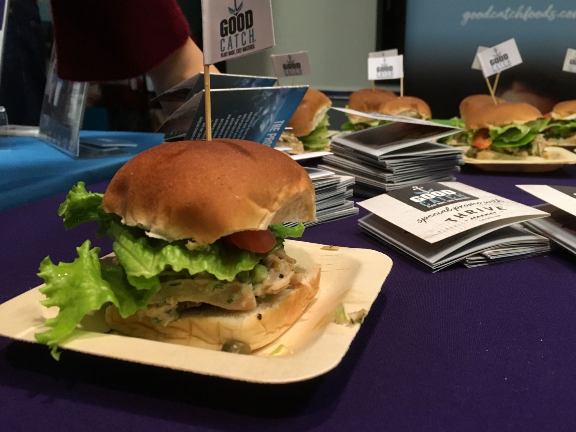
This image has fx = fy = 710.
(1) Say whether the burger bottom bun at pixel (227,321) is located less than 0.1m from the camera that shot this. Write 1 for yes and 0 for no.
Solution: 0
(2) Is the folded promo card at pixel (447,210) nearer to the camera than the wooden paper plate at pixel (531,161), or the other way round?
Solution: folded promo card
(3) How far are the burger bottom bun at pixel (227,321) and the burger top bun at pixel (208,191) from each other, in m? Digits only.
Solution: 0.051
